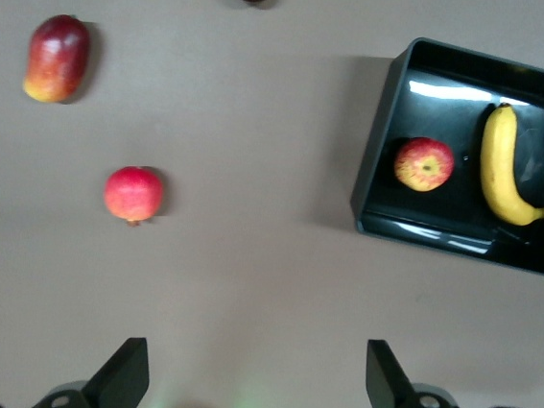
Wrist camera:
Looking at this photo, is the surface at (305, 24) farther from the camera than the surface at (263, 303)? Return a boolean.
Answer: false
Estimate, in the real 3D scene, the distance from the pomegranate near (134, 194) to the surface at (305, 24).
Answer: approx. 0.330 m
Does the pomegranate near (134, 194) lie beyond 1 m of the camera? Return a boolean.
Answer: false
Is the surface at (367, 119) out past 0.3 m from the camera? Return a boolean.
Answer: true
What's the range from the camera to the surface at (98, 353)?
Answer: approx. 0.659 m
